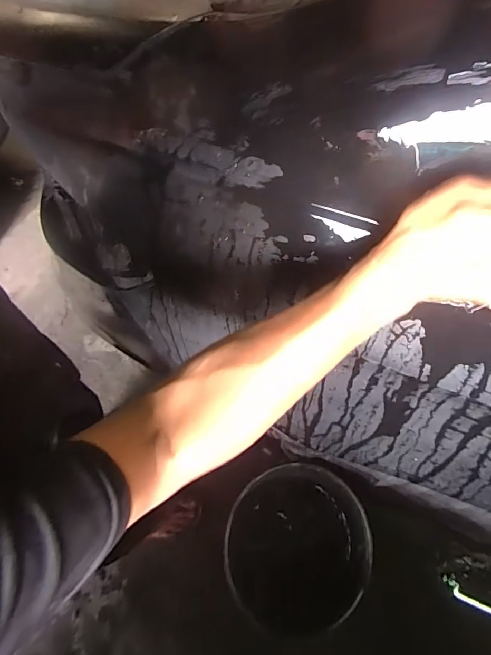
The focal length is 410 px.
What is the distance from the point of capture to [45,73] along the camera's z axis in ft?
1.430

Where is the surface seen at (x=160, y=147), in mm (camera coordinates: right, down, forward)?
(-85, -185, 394)

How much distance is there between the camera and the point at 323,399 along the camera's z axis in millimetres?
537

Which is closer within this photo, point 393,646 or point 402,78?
point 402,78

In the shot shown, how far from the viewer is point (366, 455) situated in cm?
59.2

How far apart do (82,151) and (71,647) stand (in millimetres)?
1154

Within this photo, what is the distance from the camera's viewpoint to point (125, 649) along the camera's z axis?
107.8 centimetres

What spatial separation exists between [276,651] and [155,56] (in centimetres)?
128.3

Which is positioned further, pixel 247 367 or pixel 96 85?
pixel 96 85

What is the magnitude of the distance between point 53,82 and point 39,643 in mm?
1175

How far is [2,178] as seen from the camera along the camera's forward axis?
6.416ft

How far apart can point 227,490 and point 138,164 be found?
0.986m

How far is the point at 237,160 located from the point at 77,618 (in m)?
1.182

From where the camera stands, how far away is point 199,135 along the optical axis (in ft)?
1.207

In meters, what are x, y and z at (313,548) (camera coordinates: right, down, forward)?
(0.147, 0.442, 0.934)

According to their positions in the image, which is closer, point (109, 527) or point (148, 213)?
point (109, 527)

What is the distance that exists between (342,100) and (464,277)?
16.5 cm

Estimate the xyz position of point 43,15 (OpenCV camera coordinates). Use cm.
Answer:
(-25.1, -39.2, 47.1)

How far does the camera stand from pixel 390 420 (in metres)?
0.505

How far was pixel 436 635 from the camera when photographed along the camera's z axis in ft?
3.429

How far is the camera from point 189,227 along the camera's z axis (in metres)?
0.425

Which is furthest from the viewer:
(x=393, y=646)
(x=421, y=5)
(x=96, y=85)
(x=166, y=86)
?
(x=393, y=646)

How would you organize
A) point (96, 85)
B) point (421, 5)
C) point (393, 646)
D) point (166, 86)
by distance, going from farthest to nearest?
point (393, 646)
point (96, 85)
point (166, 86)
point (421, 5)
